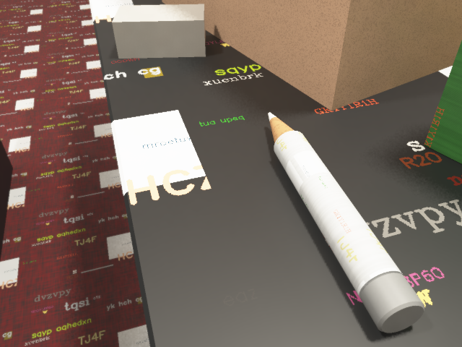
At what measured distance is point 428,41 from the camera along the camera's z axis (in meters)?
0.284

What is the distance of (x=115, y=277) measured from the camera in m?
0.989

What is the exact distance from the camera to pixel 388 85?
287 mm

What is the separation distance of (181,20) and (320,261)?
0.219 metres

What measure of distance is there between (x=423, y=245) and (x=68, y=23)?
2476mm

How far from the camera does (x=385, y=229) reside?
189 mm

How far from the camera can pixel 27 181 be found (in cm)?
125.9

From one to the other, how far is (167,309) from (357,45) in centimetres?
18.5

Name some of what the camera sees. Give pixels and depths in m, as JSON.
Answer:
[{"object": "block", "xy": [159, 31], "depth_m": 0.318}]

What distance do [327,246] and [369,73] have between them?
13.8cm

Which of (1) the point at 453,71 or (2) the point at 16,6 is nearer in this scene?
(1) the point at 453,71

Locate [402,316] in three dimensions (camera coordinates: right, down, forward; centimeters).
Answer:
(5.9, 4.9, 14.2)

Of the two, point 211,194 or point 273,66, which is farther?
point 273,66

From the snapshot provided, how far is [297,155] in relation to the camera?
8.03 inches

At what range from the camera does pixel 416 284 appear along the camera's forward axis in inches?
6.53

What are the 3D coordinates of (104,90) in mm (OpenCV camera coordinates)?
(-518, -338, 1696)

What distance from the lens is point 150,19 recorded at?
316mm

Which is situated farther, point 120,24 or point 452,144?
point 120,24
